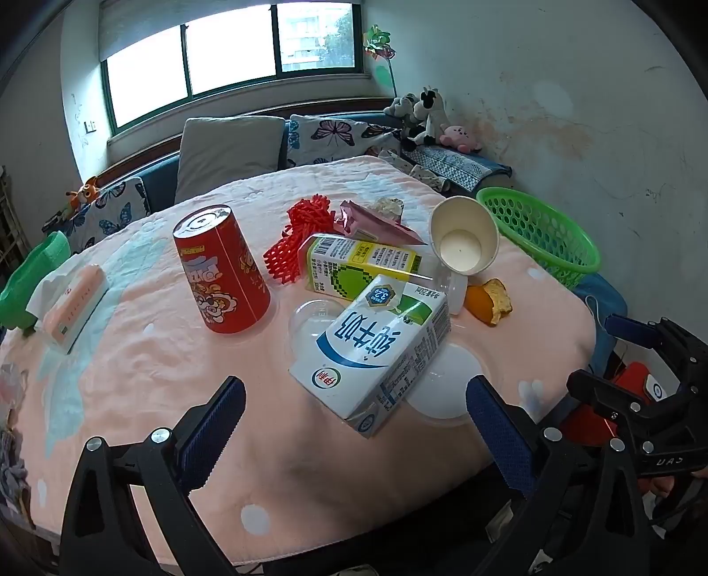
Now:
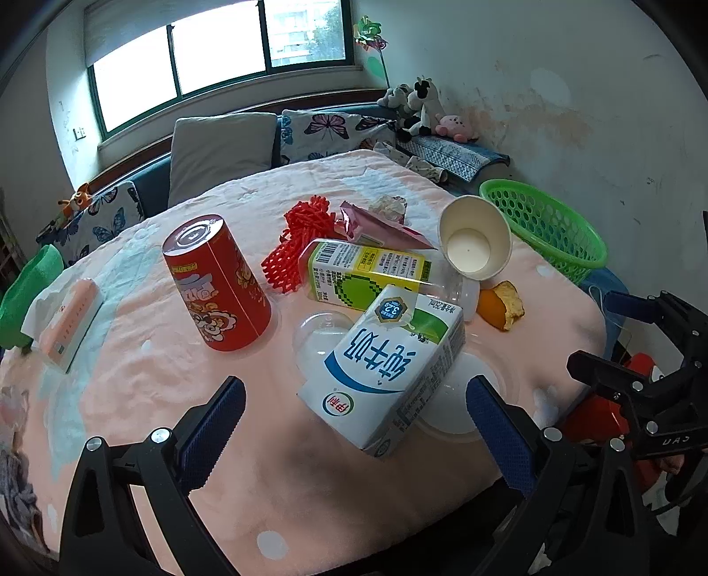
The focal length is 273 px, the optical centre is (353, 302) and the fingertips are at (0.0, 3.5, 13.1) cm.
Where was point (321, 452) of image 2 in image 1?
[309, 430]
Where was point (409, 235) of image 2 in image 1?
[402, 230]
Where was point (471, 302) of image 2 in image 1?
[458, 295]
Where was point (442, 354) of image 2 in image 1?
[426, 336]
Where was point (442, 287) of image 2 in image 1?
[430, 280]
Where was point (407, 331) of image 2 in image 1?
[394, 314]
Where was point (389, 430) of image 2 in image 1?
[373, 404]
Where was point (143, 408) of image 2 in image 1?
[142, 386]
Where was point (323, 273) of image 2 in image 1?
[320, 263]
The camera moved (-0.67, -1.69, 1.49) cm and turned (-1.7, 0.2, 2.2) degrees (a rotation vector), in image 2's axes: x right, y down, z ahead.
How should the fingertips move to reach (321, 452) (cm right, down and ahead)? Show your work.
Match in image 1: (309, 430)
Lens distortion: too large to triangulate
Depth by eye ≈ 17.3 cm
Right of the camera ≈ -2.3 cm
Down from the camera ≈ 10.7 cm
From the fingertips = (right, down, depth) − fingertips = (-2.3, 10.7, 17.3) − (0.0, 3.5, 13.1) = (-2.3, 7.2, 4.2) cm
Between the fingers? no
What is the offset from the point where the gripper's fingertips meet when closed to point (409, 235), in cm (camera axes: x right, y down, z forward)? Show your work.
Match in image 1: (402, 230)
Lens distortion: small
Corrected for the turn = (402, 230) rotated by (1.7, -0.2, -2.2) degrees = (398, 219)
Parallax in y = 219 − 235 = -16 px
Pixels from centre = 219 − 302 = -83 px
Depth = (focal length × move down − pixels from centre × move ahead) ÷ parallax = (273 × (-1.69) − (-83) × 1.49) ÷ (-16) = (-461.37 − (-123.67)) ÷ (-16) = -337.7 ÷ (-16) = 21.1 cm
Right of the camera ≈ 4.5 cm
Down from the camera ≈ -5.4 cm
From the fingertips = (right, down, depth) − fingertips = (4.5, -5.4, 21.1) − (0.0, 3.5, 13.1) = (4.5, -8.9, 8.0) cm
Between the fingers? no
